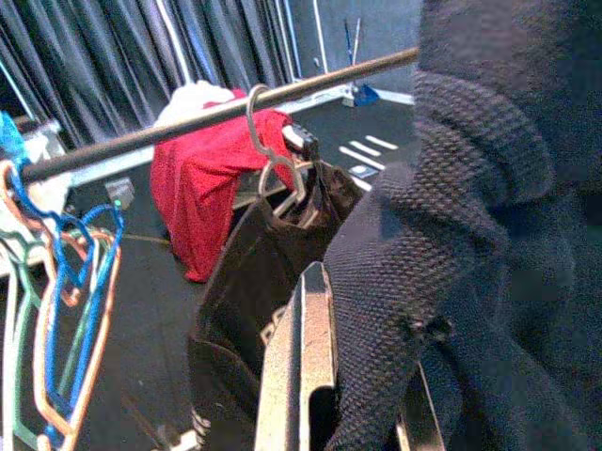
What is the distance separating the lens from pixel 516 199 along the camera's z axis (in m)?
0.07

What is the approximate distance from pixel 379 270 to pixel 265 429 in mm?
32

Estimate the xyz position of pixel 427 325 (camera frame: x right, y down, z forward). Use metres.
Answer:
(0.021, 0.017, 0.063)

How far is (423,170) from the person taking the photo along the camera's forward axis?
6.2cm

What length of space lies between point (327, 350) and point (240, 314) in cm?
34.8

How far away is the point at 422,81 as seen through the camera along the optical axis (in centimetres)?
6.7

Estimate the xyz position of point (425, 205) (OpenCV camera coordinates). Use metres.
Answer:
(0.020, -0.003, 0.062)

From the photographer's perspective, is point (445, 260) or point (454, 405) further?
point (454, 405)

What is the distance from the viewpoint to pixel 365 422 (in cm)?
5.9

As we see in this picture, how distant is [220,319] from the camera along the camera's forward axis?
385mm

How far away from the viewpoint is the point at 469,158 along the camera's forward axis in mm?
60

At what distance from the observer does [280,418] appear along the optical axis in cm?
6.1

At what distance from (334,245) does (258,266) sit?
1.110 feet

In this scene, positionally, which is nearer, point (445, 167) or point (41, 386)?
point (445, 167)

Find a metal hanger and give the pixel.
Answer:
(274, 178)

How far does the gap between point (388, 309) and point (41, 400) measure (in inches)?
13.62

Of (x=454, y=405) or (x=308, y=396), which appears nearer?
(x=308, y=396)

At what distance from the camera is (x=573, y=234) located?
10.3 centimetres
